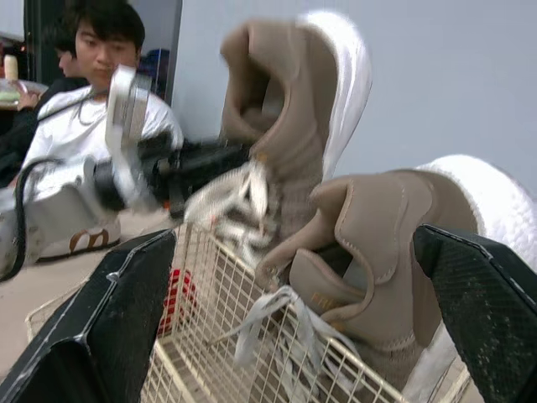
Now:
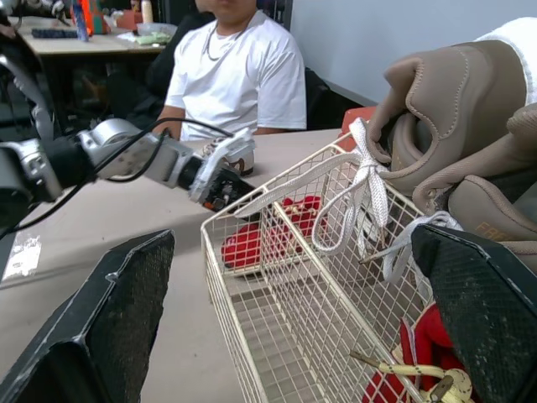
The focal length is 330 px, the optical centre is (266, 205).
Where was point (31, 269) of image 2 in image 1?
out of view
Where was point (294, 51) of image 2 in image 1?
[172, 123]
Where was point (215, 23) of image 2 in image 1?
[89, 88]
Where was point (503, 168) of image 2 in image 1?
[327, 242]
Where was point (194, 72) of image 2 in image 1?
[61, 135]
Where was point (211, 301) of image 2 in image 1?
out of view
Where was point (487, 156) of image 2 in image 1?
[314, 232]
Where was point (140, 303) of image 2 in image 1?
on the gripper
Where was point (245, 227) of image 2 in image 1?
hidden
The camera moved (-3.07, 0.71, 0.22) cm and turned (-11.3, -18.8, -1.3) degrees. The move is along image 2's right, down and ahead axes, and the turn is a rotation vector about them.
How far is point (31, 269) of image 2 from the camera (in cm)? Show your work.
Same point in image 1: out of view, so can't triangulate
Depth by eye: about 38.6 cm
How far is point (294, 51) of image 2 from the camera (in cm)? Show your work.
Same point in image 1: (172, 123)
Lens distortion: small
With the camera's turn undone = (172, 123) rotated by (11.3, 18.8, 1.3) degrees = (283, 53)
Parallax in x = 283 - 294 = -11 px
Pixels from centre = 283 - 266 = 17 px
Depth = (focal length * move right - pixels from centre * move ahead) / parallax = (330 * (-3.07) - 17 * 0.22) / (-11) = (-1013.1 - 3.74) / (-11) = -1016.84 / (-11) = 92.4 cm
